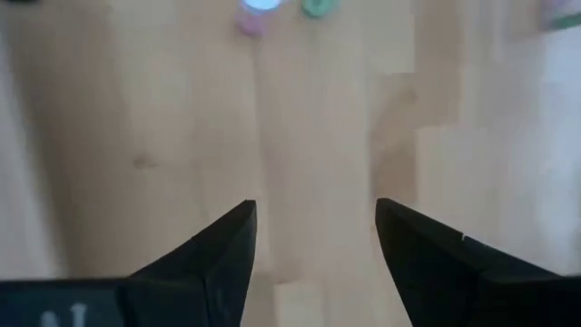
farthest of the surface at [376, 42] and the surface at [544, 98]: The surface at [544, 98].
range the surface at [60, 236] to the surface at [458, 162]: 34.1cm.
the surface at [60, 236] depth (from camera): 21.3cm.
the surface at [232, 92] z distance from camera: 22.5cm.
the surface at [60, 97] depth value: 20.0cm.
